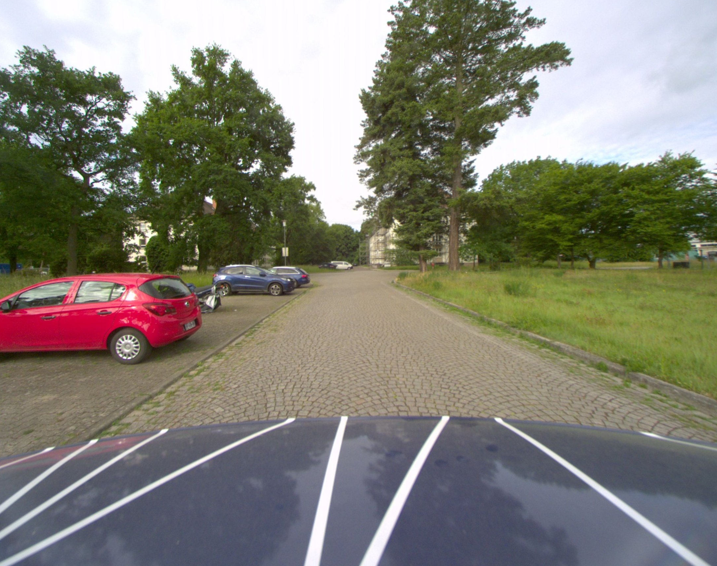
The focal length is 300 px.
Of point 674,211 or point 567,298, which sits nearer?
point 567,298

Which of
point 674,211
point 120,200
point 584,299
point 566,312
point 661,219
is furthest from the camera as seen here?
point 661,219

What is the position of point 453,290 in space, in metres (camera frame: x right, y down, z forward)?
(3.98, 0.31, 12.98)

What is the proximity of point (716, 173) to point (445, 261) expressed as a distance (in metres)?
42.4

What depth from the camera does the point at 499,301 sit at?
9.95 m

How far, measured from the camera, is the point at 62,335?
458 centimetres

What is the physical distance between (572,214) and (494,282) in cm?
2197

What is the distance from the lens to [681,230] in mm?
25172

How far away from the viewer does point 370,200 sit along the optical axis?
1220 inches

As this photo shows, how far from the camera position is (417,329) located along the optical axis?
24.6 ft

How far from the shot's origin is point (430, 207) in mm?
26631

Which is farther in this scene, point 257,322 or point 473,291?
point 473,291

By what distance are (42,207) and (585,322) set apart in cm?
3092

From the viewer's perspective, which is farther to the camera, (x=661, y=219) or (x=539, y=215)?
(x=539, y=215)

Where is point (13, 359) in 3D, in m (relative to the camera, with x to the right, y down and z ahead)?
(-5.52, 1.23, 4.61)

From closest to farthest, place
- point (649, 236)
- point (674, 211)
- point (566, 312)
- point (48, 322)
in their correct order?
point (48, 322) → point (566, 312) → point (674, 211) → point (649, 236)

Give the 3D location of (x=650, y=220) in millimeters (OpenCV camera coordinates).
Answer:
(24000, -5223, 25593)

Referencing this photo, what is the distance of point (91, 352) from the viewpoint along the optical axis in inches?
183

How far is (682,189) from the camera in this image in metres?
25.9

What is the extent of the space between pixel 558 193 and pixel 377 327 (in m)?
33.4

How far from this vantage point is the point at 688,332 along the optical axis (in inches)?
256

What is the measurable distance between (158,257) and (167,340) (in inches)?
2043

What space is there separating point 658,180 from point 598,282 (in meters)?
18.1
